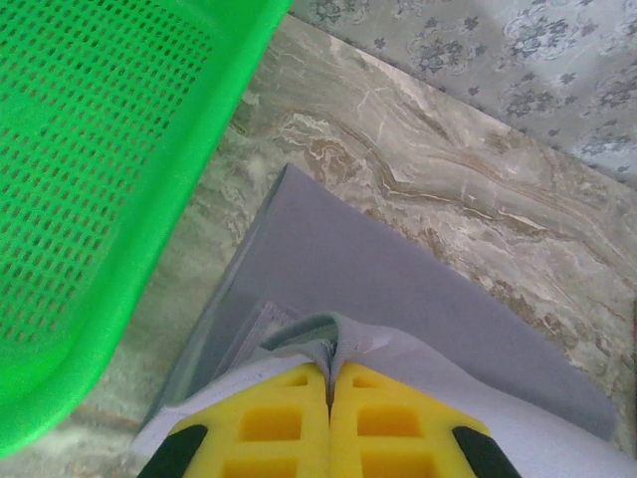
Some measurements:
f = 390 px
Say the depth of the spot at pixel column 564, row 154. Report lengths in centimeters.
~47.0 cm
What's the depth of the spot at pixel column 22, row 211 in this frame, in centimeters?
~25.8 cm
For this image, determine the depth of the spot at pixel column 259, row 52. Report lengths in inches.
~9.4 in
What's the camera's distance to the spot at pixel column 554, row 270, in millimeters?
~423 mm
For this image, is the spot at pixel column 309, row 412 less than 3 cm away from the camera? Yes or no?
no
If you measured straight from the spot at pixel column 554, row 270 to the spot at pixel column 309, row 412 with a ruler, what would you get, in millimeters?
~438 mm
